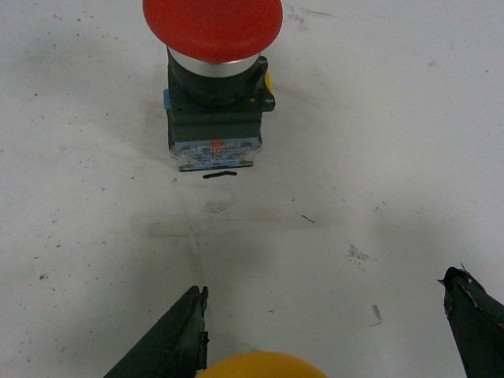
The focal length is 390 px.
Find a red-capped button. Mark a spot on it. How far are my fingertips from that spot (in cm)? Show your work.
Where the fingertips would meet: at (307, 288), depth ≈ 10.0 cm
Red-capped button: at (213, 10), depth ≈ 10.7 cm
Ahead = object depth - fingertip depth = 10.7 - 10.0 = 0.7 cm
Right of the fingertips ≈ -2.5 cm
Down from the fingertips ≈ -7.5 cm
Straight-line distance = √(ahead² + right² + down²) = √(0.7² + (-2.5)² + (-7.5)²) = 7.9 cm
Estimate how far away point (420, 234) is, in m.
0.173
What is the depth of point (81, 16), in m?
0.191
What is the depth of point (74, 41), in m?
0.185
